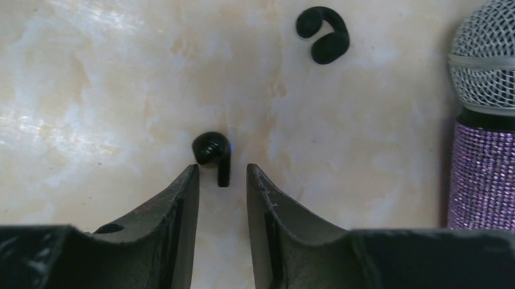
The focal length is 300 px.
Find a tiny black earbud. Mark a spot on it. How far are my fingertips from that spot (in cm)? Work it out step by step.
Where the fingertips would meet: pixel (222, 172), depth ≈ 14.9 cm
Tiny black earbud: pixel (211, 145), depth ≈ 14.4 cm
Forward = object depth - fingertip depth = 14.4 - 14.9 = -0.5 cm
Right of the fingertips ≈ -0.5 cm
Down from the fingertips ≈ -1.4 cm
Straight-line distance = √(forward² + right² + down²) = √((-0.5)² + (-0.5)² + (-1.4)²) = 1.6 cm
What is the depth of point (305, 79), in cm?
14.9
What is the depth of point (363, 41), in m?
0.15
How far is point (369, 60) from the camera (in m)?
0.15
